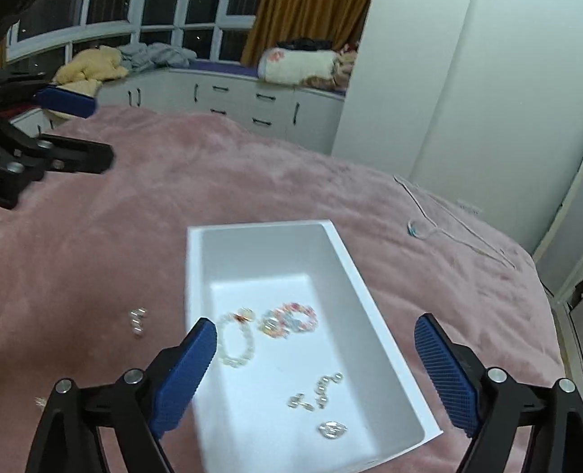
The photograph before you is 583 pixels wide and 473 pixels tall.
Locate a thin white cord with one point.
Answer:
(435, 226)

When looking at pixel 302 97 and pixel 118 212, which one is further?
pixel 302 97

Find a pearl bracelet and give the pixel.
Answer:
[235,343]

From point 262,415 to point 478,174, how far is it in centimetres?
129.0

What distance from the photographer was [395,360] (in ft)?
0.720

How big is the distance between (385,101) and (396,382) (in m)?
1.119

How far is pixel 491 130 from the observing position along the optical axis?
3.006 feet

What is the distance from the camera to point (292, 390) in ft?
0.924

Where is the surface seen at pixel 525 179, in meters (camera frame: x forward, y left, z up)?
(0.943, -1.099, 0.283)

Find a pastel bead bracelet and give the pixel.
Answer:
(293, 319)

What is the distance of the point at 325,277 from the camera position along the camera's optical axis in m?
0.357

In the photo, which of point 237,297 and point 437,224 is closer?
point 237,297

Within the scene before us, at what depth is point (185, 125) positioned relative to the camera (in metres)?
0.658

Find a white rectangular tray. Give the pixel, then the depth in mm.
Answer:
[357, 294], 277 mm

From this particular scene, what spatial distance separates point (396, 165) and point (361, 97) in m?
0.351

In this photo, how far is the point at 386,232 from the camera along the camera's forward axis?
1.636 ft

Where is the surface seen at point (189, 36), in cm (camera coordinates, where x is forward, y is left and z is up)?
(210.9, 107.4, 199.9)

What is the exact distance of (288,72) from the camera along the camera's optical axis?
1378 mm

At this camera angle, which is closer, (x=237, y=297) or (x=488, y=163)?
(x=237, y=297)

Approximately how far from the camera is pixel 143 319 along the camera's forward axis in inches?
12.17

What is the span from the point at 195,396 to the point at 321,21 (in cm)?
223.4
